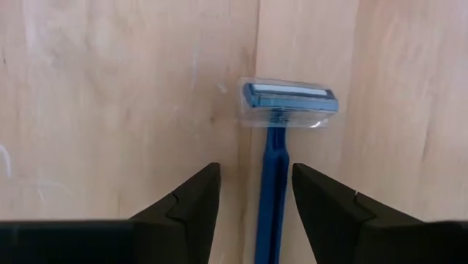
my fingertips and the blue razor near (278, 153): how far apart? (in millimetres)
I'd put it at 14 millimetres.

